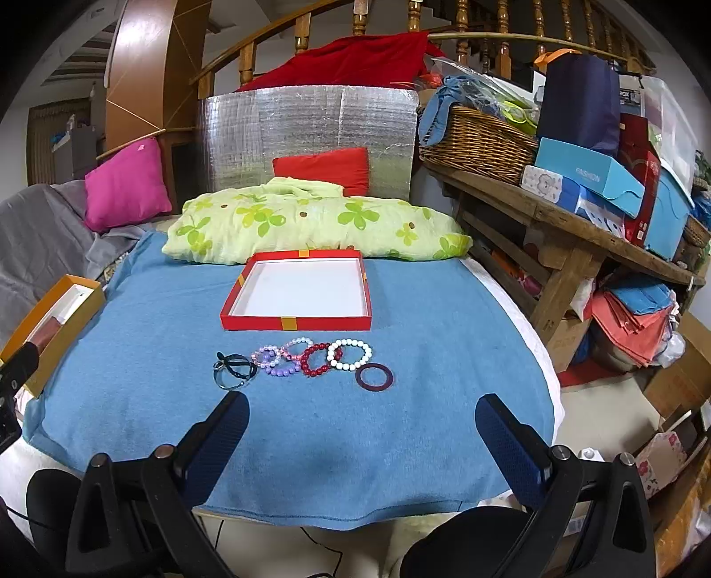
### Guess how far the green flowered quilt at (311, 225) is from the lens.
a: 62.8 centimetres b: 14.6 centimetres c: 30.3 centimetres d: 7.0 centimetres
a

### How far away from the viewer does the wooden bench at (573, 227) sit?
a: 22.7 centimetres b: 45.1 centimetres
b

### Compared with pixel (574, 308), is the shallow red box at (302, 291) farther from the camera?
a: No b: Yes
a

